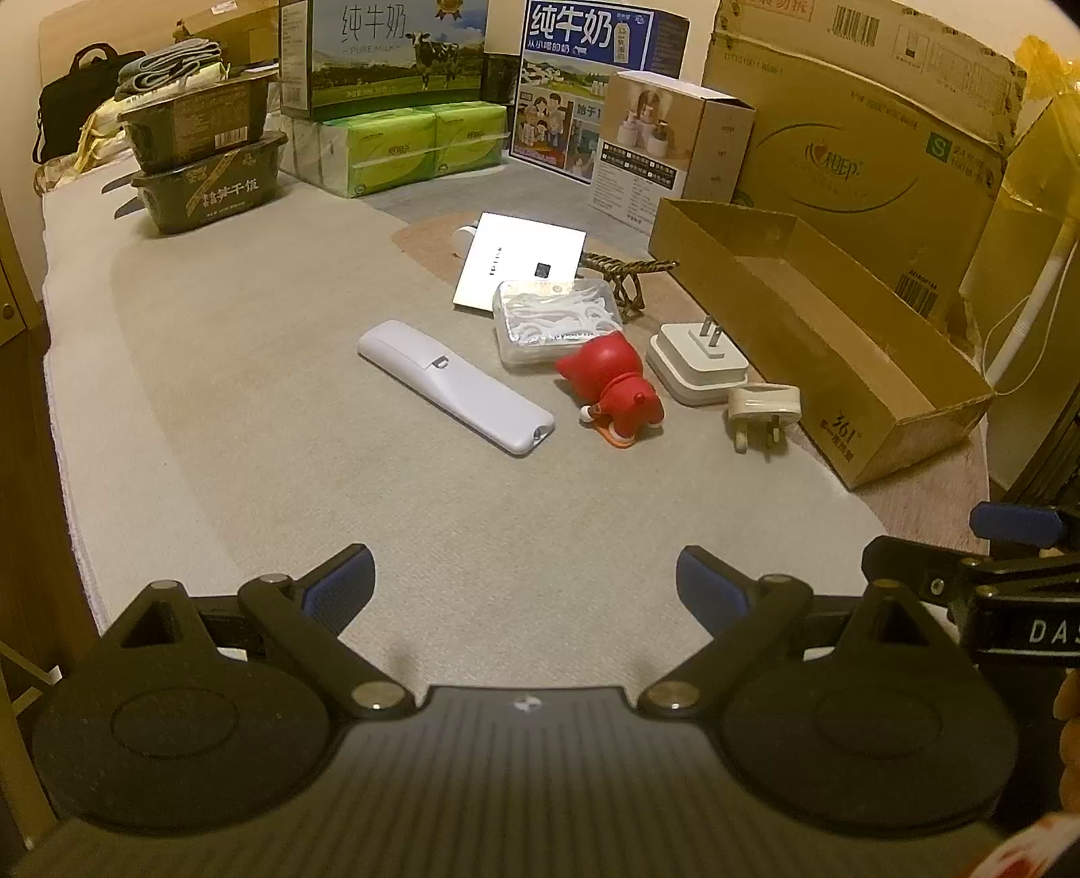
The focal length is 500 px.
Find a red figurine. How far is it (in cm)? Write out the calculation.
Position in the image: (605, 373)
Endpoints: (587, 342), (636, 438)
Size in the image = √((636 - 587)² + (438 - 342)²) = 108 px
Actual size ≈ 6.5 cm
Depth = focal length · actual size / size in the image = 500 · 6.5 / 108 = 30.1 cm
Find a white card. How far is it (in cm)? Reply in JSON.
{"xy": [511, 248], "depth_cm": 38.5}
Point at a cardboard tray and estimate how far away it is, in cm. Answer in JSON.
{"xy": [733, 260], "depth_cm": 38.1}
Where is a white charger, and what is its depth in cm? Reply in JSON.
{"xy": [699, 364], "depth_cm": 32.6}
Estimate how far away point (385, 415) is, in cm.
29.7
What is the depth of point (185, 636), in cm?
6.4
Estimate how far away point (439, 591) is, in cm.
22.1
